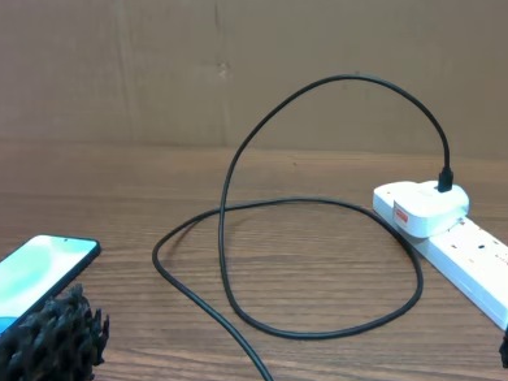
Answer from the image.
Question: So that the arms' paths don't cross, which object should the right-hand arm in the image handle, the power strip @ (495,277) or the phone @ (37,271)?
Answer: the power strip

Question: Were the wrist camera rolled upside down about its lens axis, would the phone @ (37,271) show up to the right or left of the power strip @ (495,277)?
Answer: right

